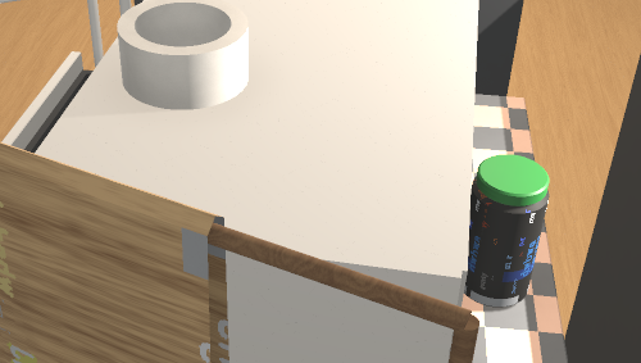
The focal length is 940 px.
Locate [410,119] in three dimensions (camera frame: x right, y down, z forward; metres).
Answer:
(0.070, -0.048, 0.726)

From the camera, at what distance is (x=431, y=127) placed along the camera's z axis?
718 mm

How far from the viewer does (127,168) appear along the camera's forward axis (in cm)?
66.1

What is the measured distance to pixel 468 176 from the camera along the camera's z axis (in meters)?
0.669

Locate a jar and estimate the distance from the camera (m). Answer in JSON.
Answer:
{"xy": [504, 228], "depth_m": 0.916}

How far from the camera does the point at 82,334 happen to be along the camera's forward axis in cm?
37.6

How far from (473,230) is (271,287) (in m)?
0.380

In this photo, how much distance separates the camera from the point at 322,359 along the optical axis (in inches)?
25.34

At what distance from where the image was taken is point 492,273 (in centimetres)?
95.2

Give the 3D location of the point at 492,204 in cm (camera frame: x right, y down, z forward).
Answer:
(16.6, 2.2, 90.9)

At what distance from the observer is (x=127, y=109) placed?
723 millimetres

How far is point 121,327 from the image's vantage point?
36.3 cm
